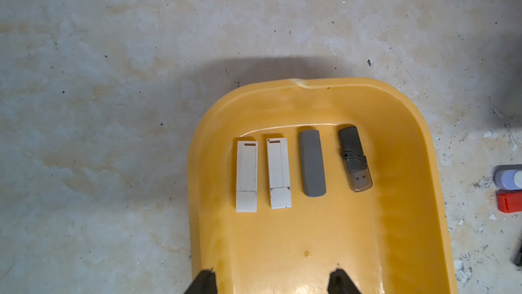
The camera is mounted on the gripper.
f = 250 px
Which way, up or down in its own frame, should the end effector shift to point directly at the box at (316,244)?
Down

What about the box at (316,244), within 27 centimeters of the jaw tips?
Yes

